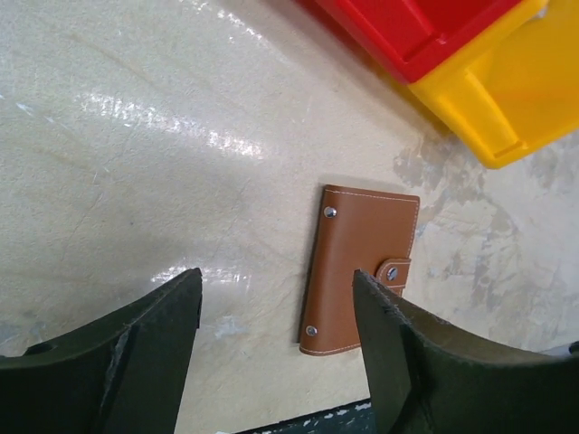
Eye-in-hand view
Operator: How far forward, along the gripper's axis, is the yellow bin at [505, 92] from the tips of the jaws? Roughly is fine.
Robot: 0.17 m
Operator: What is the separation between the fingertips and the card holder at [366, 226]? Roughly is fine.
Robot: 0.09 m
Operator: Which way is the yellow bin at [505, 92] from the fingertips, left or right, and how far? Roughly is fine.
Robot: Right: 0.17 m
